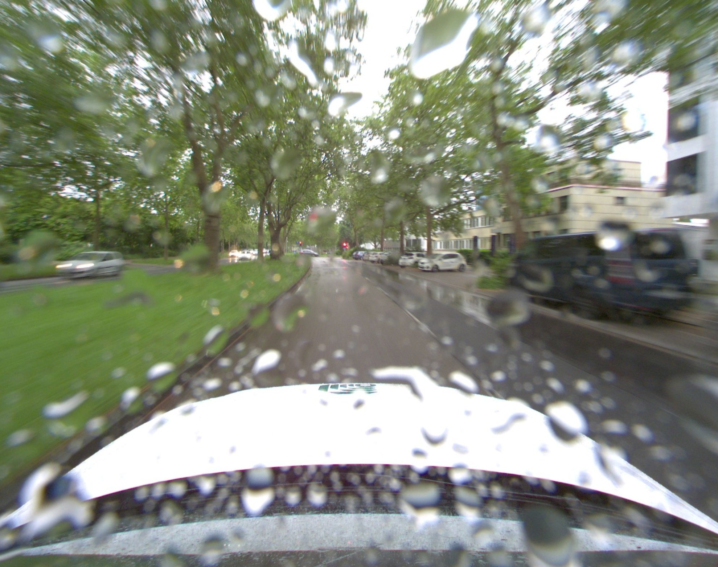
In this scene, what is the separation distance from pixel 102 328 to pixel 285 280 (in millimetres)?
8763

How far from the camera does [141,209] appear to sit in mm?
38992

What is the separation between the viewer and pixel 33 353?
3871 millimetres

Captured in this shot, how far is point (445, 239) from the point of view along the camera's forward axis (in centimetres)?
5607

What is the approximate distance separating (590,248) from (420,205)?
27561mm

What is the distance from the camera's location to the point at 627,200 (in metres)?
30.6

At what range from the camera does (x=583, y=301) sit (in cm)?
848

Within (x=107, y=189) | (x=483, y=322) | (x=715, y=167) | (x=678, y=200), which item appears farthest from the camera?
(x=107, y=189)

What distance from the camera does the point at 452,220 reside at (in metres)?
32.8

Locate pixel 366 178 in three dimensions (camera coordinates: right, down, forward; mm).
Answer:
(581, -9119, 30194)

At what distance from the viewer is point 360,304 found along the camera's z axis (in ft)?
33.5

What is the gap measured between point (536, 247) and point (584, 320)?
110 inches

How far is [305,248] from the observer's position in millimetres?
60861

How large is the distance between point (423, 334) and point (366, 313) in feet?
7.30

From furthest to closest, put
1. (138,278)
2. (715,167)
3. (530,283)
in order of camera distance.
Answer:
1. (715,167)
2. (138,278)
3. (530,283)

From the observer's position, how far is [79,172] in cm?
1997

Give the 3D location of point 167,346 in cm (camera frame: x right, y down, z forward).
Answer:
(-255, 82, 464)

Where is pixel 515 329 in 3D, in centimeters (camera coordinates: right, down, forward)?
(308, 86, 725)

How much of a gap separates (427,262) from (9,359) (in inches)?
967

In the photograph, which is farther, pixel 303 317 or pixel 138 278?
pixel 138 278

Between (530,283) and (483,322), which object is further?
(530,283)

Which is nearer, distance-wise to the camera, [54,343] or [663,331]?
[54,343]

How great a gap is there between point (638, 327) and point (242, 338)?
7.66 meters
